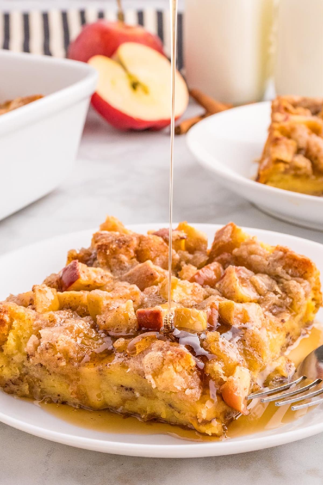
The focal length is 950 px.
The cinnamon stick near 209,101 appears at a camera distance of 769 millimetres.
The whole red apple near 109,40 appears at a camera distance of 774 millimetres.
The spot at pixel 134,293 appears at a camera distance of 469 millimetres.
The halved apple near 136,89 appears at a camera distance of 742 millimetres.
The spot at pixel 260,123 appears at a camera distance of 697 millimetres.
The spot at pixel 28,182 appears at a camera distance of 604 millimetres.
